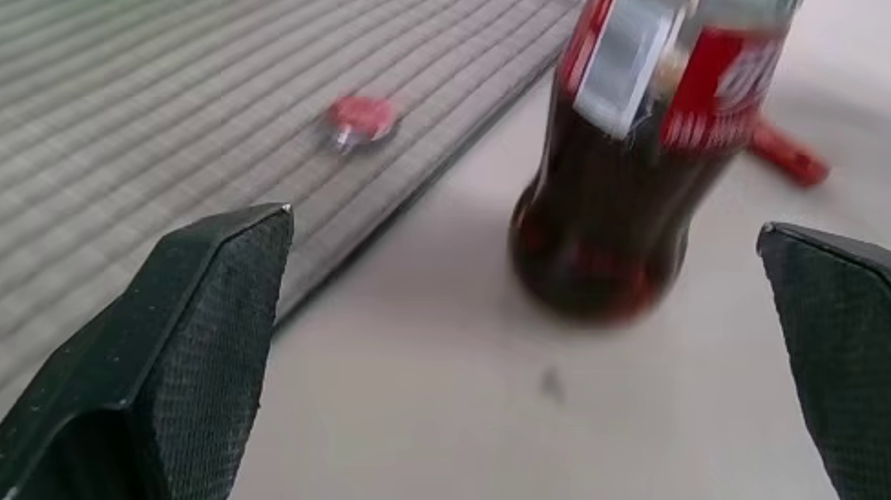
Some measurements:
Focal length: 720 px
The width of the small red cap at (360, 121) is 23mm.
